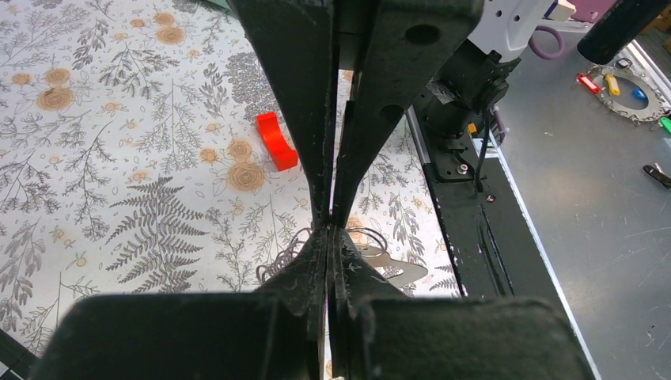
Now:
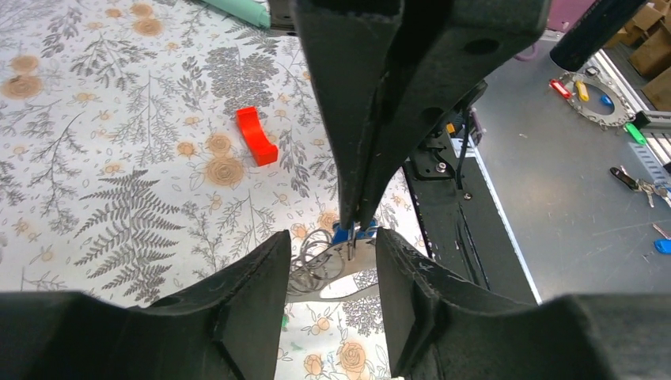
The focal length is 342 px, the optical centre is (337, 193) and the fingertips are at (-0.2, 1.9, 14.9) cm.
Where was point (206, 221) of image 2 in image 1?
[229, 226]
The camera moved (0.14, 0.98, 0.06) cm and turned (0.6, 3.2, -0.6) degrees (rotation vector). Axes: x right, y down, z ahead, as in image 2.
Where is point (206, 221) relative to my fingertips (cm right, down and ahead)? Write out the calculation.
Match in image 1: (229, 226)
Lens distortion: small
Without the rotation = (229, 226) rotated by (-0.6, -3.2, 0.6) degrees = (207, 229)
Parallax in y = 229 - 221 = 8 px, too small to triangulate
Depth by eye ≈ 37.4 cm
Right of the camera = (x - centre x) × depth / focal length = (206 - 337) × 37.4 / 342 = -14.3 cm
Down from the camera = (y - centre y) × depth / focal length = (221 - 193) × 37.4 / 342 = 3.1 cm
Offset = (right, down, depth) - fingertips = (-14.3, 3.1, 37.4) - (-0.2, 1.9, 14.9) = (-14.1, 1.2, 22.5) cm
Is that point where the fingertips would close? no
